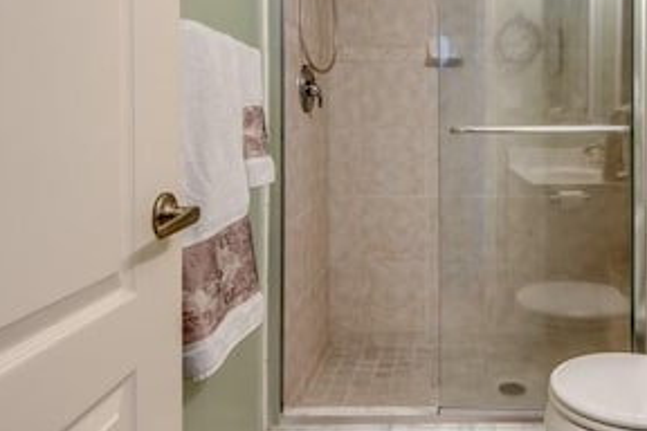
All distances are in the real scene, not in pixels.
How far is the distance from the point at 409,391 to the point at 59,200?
1.68 meters

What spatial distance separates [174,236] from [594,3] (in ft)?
4.86

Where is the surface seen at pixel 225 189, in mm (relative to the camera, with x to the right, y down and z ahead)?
(-190, -67, 1208)

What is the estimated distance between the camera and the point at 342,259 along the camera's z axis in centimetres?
257

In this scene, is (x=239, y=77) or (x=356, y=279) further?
(x=356, y=279)

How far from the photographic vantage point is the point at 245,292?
1.35 meters

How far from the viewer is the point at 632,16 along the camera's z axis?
1.44 meters

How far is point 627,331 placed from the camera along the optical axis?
161 centimetres

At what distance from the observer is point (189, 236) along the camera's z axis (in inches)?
44.3

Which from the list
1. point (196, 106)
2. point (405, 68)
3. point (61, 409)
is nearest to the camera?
point (61, 409)

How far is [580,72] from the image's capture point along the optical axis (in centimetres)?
160

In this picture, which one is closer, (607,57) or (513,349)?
(607,57)

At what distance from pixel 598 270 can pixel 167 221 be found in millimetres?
1450

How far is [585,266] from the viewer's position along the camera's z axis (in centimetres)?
170

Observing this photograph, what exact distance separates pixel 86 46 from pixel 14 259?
0.23 m

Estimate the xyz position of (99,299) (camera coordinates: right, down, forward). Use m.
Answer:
(-0.24, 0.09, 0.69)

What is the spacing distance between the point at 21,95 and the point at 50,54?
0.06 m

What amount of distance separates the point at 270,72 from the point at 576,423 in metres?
1.29

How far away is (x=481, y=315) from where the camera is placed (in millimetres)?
1881

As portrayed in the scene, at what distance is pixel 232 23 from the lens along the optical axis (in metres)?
1.43

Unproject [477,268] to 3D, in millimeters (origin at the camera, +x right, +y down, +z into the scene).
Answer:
(564, 182, 1875)

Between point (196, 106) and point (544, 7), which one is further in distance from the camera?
point (544, 7)

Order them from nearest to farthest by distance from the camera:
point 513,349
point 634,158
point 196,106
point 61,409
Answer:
point 61,409, point 196,106, point 634,158, point 513,349
